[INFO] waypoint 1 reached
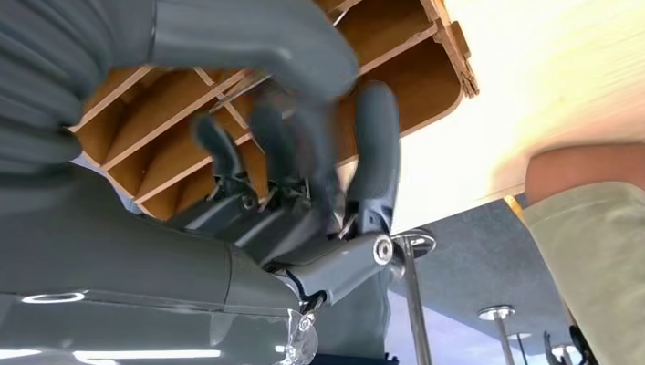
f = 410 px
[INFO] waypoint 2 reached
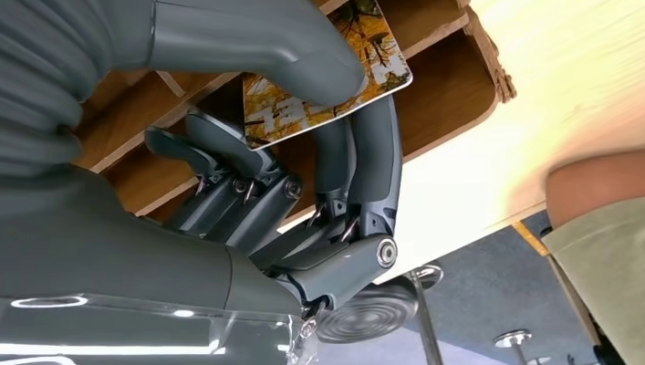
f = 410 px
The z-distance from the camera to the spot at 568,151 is 32.8 cm.
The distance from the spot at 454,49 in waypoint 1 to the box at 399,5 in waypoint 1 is 3.5 cm.
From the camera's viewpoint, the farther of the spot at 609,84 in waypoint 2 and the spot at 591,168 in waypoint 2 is the spot at 591,168 in waypoint 2.
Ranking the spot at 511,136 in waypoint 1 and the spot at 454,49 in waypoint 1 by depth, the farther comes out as the spot at 511,136 in waypoint 1.
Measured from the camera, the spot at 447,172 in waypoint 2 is 34.5 cm away.
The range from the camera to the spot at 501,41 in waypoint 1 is 30.0 cm.
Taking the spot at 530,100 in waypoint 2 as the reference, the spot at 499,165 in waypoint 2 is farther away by 5.4 cm.
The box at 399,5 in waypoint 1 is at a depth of 17.2 cm.
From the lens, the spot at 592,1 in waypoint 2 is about 23.0 cm away.
